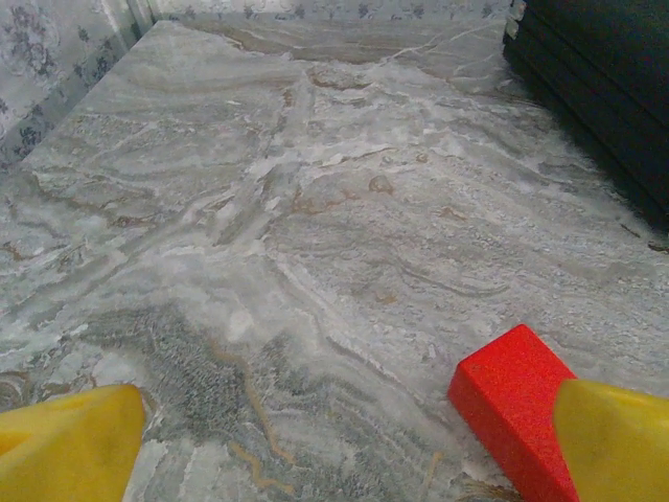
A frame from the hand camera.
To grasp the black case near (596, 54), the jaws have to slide right.
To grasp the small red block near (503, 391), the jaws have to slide right.
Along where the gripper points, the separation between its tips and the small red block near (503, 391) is 3 cm.
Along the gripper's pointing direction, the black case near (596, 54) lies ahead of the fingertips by 17 cm.
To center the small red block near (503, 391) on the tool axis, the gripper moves 5 cm to the right and 2 cm down.
